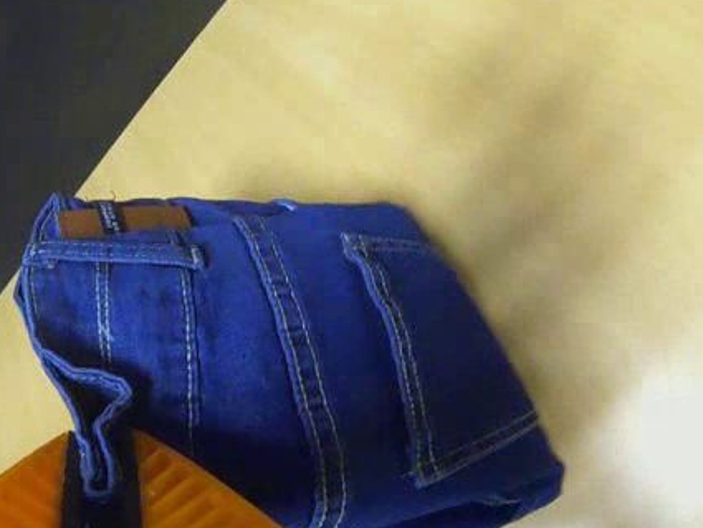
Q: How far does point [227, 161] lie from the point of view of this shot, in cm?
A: 38.5 centimetres
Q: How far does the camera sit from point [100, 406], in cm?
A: 13.0 centimetres
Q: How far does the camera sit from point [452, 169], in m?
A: 0.296 metres
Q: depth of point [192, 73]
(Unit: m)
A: 0.427 metres
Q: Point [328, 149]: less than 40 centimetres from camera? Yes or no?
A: yes
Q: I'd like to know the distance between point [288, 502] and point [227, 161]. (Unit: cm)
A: 30.6 centimetres
